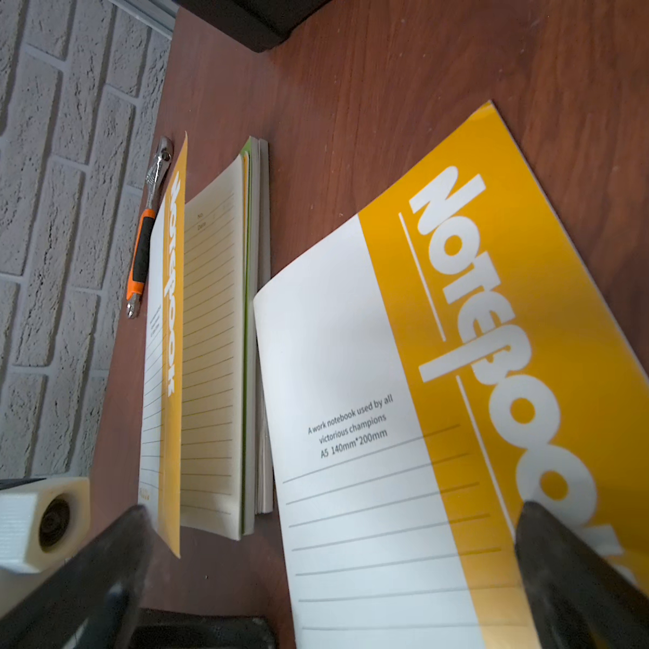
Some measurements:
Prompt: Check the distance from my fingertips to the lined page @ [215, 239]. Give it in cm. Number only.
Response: 18.4

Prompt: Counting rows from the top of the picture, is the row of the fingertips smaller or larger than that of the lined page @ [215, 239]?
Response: larger

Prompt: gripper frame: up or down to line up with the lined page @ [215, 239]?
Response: up

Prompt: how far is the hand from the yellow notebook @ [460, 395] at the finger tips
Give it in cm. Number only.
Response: 5.3

